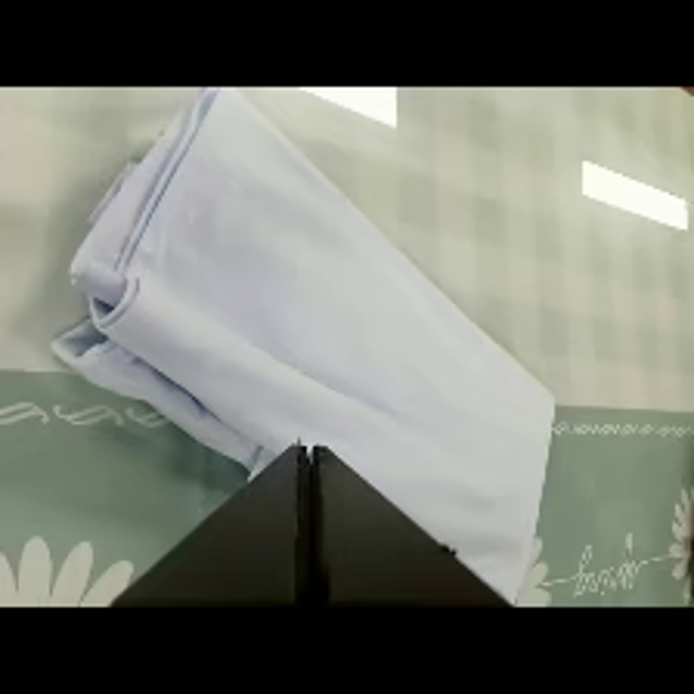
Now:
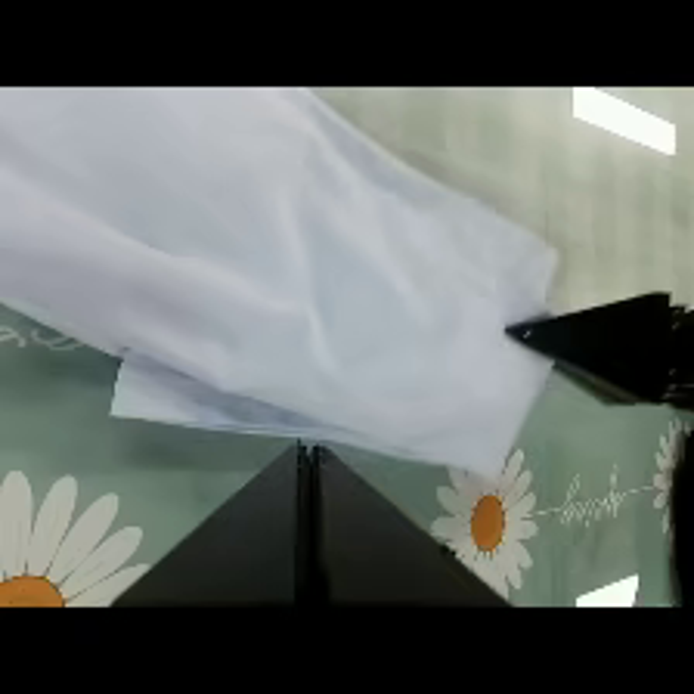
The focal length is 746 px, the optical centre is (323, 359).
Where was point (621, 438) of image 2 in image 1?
[633, 507]
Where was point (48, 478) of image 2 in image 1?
[66, 545]
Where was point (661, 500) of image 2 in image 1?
[680, 570]
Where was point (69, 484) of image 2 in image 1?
[86, 551]
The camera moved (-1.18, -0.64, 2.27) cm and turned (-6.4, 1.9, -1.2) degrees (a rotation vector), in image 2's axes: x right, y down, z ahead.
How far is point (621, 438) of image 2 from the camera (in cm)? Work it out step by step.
Same point in image 1: (633, 507)
Lens distortion: small
With the camera's turn undone = (633, 507) rotated by (6.4, -1.9, 1.2) degrees = (597, 427)
Disparity in x = 597 - 621 = -24 px
Pixels from centre = 597 - 323 = 274 px
Depth = (focal length * move right - pixels from centre * move ahead) / disparity = (746 * (-1.18) - 274 * 2.27) / (-24) = (-880.28 - 621.98) / (-24) = -1502.26 / (-24) = 62.6 cm
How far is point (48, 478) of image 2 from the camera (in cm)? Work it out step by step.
Same point in image 1: (66, 545)
Lens distortion: small
With the camera's turn undone = (66, 545) rotated by (6.4, -1.9, 1.2) degrees = (41, 455)
Disparity in y = 455 - 478 = -23 px
Pixels from centre = 455 - 359 = 96 px
Depth = (focal length * move down - pixels from centre * move ahead) / disparity = (746 * (-0.64) - 96 * 2.27) / (-23) = (-477.44 - 217.92) / (-23) = -695.36 / (-23) = 30.2 cm
